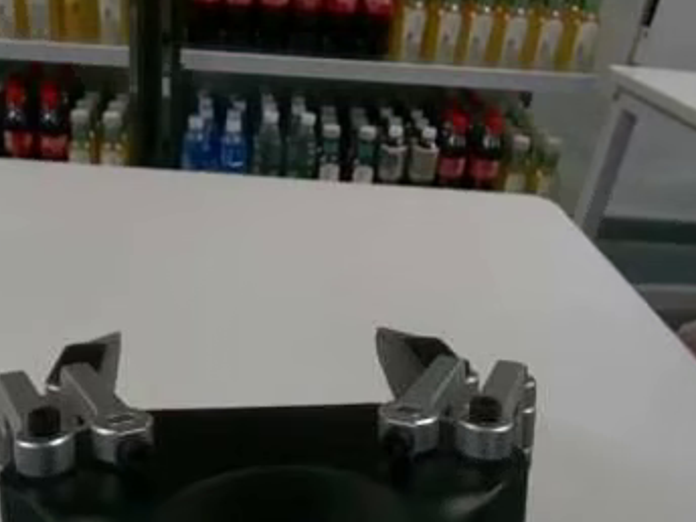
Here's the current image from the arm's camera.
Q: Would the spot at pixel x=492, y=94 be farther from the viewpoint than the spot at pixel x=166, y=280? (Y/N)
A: Y
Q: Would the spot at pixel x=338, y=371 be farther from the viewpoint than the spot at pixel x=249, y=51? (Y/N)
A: N
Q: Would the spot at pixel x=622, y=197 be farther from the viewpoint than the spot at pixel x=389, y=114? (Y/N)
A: Y
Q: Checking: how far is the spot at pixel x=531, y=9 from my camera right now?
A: Roughly 4.7 feet.
